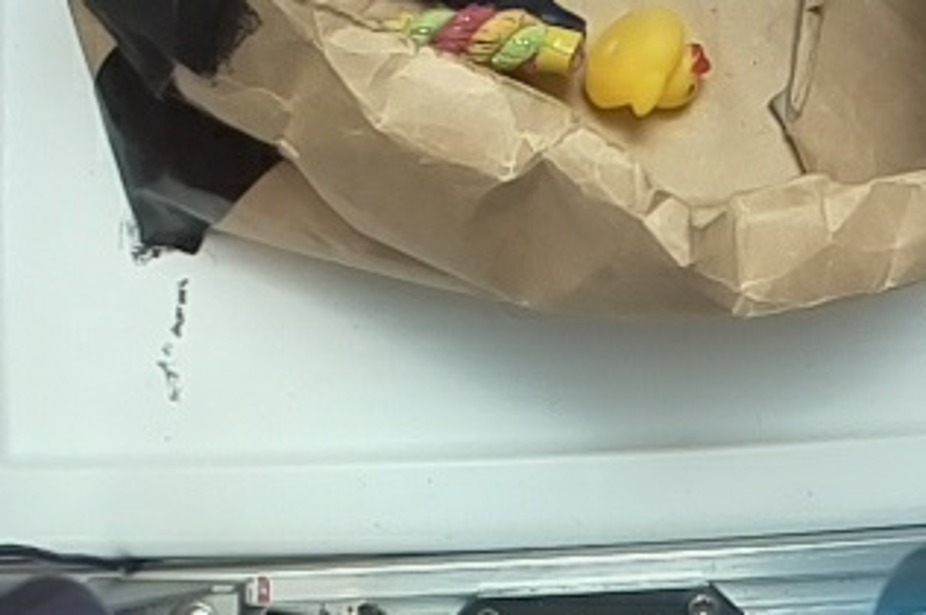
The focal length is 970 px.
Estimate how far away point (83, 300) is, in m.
0.287
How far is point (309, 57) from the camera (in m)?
0.185
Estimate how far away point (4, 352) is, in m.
0.286
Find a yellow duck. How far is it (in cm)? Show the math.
Position in the image: (646, 65)
Edge pixels: (593, 104), (687, 35)
Size in the image = √((687 − 593)² + (104 − 35)²) = 117 px
True size ≈ 3.4 cm
Depth = focal length × true size / size in the image = 970 × 3.4 / 117 = 28.2 cm
